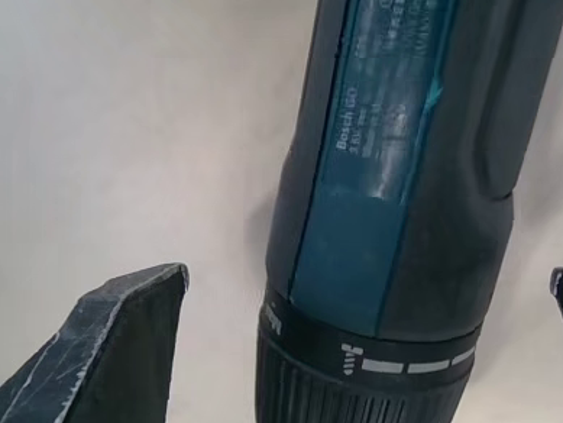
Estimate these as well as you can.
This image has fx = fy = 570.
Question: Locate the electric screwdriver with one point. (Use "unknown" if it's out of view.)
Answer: column 430, row 147

